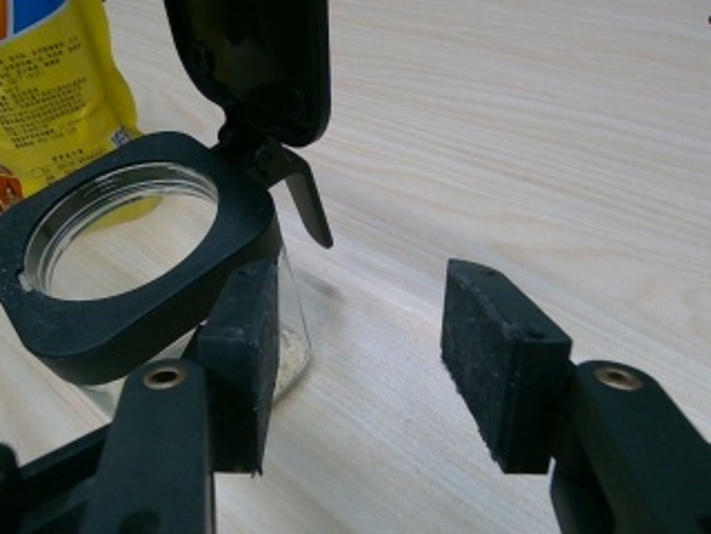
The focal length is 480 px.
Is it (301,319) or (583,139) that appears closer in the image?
(301,319)

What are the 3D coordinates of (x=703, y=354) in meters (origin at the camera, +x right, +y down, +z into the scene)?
(0.128, 0.032, 0.187)

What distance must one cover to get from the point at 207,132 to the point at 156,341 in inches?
8.96

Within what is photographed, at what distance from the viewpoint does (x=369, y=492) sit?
0.16 meters

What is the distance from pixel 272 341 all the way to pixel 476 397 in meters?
0.04

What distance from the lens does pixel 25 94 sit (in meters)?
0.21

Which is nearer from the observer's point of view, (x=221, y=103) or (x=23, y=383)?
(x=221, y=103)

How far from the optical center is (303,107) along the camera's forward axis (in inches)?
4.86

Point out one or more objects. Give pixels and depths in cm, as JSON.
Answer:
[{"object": "jar", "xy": [127, 243], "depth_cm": 24.9}]

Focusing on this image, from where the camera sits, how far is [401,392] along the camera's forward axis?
7.27 inches

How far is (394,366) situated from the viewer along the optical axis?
192 mm

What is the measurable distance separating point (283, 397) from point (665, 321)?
0.15 meters

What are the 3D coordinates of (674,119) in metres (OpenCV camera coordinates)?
(0.177, -0.083, 0.281)

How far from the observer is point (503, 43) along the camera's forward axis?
14.01 inches

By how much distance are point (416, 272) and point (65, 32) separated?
189mm

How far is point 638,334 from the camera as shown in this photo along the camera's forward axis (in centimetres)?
19.4

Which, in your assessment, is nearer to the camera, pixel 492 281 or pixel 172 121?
pixel 492 281

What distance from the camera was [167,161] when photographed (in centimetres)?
15.3
